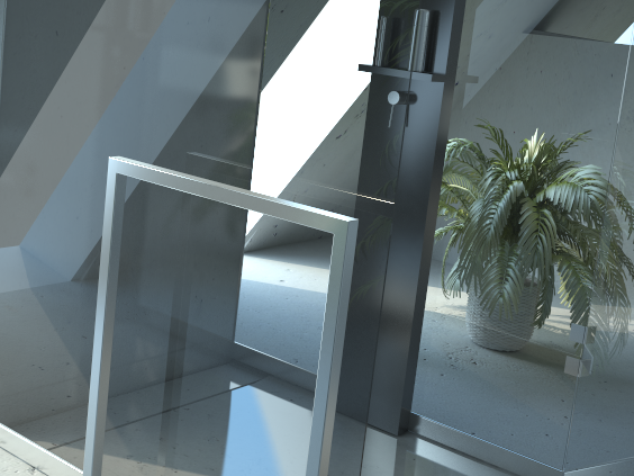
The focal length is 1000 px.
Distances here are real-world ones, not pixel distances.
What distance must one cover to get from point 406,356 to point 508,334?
12.6 inches

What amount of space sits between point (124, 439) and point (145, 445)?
0.07 m

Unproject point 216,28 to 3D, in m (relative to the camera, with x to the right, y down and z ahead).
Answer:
(-0.21, -0.43, 2.02)

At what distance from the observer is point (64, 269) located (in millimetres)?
2409

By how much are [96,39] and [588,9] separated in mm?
1261

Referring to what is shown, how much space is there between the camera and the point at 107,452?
237 centimetres

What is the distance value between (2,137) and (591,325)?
5.22 feet

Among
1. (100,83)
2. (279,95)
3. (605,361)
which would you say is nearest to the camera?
(279,95)

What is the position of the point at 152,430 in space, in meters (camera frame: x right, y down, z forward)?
(-0.37, 0.43, 2.27)

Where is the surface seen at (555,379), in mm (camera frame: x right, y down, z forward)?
(647, 382, 2747)

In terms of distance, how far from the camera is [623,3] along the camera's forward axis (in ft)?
8.24

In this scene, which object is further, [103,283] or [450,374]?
[450,374]

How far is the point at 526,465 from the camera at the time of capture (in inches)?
111

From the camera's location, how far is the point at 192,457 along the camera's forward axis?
2.20 m

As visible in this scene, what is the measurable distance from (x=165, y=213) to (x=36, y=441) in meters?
0.77

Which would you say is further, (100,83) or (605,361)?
(605,361)

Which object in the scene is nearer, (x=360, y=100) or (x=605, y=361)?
(x=360, y=100)

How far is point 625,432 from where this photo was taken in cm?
223

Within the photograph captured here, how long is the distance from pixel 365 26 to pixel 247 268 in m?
0.56

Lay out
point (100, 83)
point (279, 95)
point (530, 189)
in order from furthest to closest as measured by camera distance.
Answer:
point (530, 189) → point (100, 83) → point (279, 95)

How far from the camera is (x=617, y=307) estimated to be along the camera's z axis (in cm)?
239

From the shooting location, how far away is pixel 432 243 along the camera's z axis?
9.61 ft

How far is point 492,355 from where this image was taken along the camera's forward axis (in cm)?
286
